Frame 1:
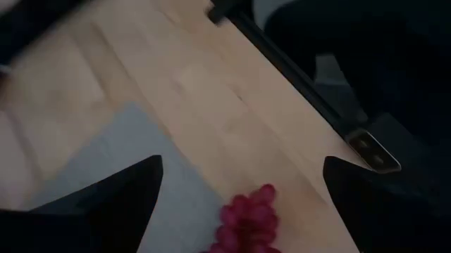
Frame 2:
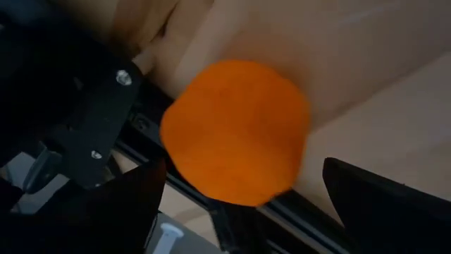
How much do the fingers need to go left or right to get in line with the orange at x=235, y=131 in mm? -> 6 millimeters to the left
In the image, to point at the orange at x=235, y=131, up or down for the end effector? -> up
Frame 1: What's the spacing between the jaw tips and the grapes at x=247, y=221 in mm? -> 134 millimeters
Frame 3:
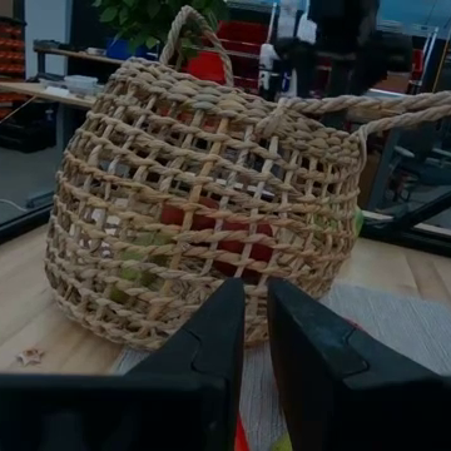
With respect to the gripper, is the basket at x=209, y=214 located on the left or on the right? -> left
